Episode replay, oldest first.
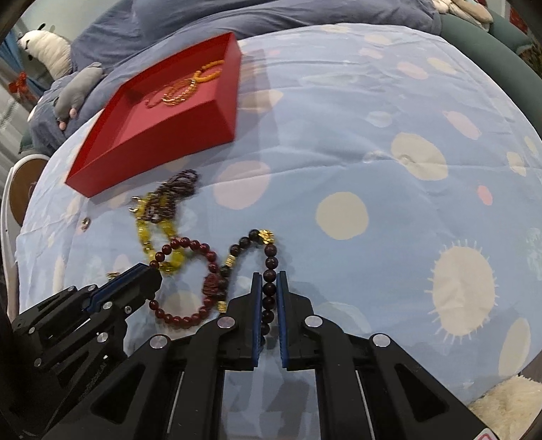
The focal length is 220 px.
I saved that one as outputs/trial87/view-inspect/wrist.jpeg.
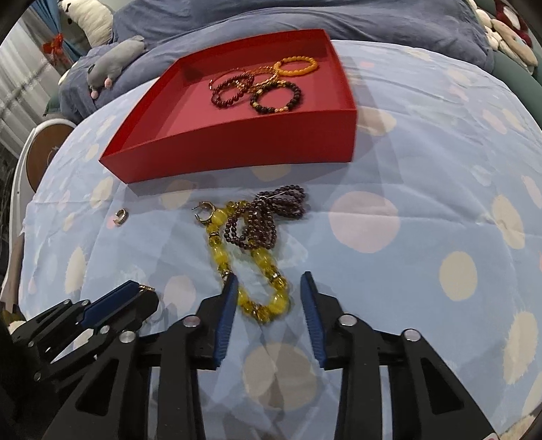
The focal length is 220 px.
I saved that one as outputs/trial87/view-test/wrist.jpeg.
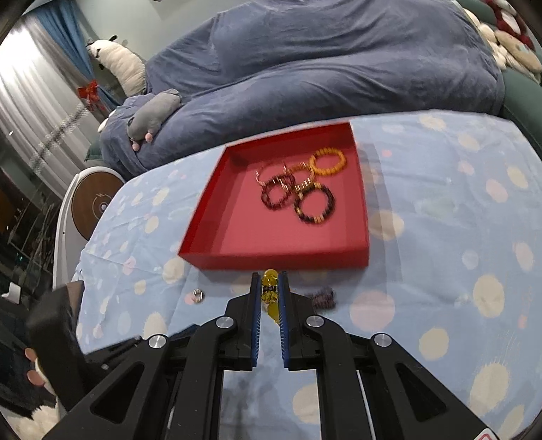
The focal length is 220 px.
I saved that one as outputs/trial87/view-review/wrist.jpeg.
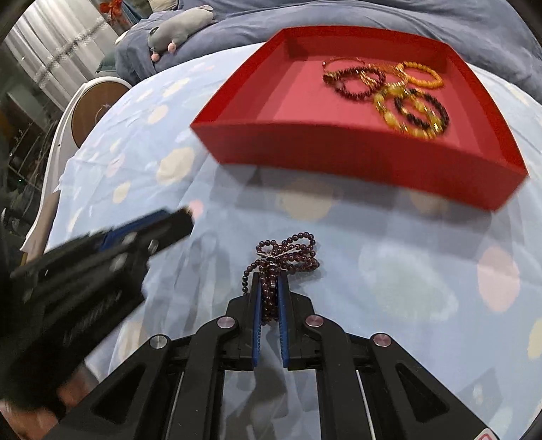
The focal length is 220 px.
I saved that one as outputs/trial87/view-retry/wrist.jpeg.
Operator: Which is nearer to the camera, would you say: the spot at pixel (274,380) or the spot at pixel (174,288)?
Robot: The spot at pixel (274,380), I think.
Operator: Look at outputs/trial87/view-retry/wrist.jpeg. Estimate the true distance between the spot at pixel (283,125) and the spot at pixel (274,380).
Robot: It's about 15.0 cm.
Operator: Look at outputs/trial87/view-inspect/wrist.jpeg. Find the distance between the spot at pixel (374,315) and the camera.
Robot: 11.0 cm or so.
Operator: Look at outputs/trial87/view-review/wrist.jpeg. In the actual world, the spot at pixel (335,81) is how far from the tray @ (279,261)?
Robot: About 78.5 cm apart.
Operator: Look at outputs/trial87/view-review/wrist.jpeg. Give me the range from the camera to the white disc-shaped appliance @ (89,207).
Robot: 94.7 cm.
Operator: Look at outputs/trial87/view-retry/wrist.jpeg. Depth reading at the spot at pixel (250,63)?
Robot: Roughly 19.1 cm from the viewpoint.
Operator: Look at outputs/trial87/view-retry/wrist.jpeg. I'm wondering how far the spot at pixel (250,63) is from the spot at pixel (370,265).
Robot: Close to 22.3 cm.
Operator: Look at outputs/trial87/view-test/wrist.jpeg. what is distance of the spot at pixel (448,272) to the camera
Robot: Close to 10.6 cm.
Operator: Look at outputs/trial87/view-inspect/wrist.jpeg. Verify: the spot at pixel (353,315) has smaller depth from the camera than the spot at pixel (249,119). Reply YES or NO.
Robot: YES
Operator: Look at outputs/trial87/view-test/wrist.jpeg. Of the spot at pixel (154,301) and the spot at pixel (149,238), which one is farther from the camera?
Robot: The spot at pixel (149,238) sits farther back.
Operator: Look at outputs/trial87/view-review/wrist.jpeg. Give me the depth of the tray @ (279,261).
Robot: Its depth is about 23.8 cm.
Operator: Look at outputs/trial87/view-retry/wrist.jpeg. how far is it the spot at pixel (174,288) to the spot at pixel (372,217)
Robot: I get 14.8 cm.
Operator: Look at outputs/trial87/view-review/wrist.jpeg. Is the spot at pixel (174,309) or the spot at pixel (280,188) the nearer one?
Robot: The spot at pixel (174,309) is closer to the camera.
